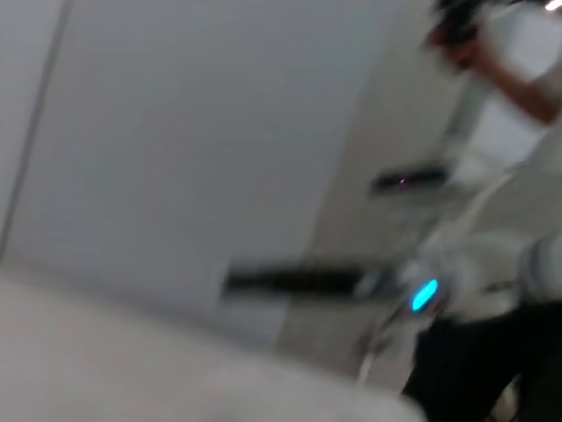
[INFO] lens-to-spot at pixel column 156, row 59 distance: 71 cm.
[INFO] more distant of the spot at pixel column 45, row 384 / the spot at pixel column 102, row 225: The spot at pixel column 102, row 225.
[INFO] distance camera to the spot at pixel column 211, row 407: 63 cm.
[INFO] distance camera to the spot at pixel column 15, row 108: 68 cm.
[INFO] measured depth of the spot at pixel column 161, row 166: 73 cm.
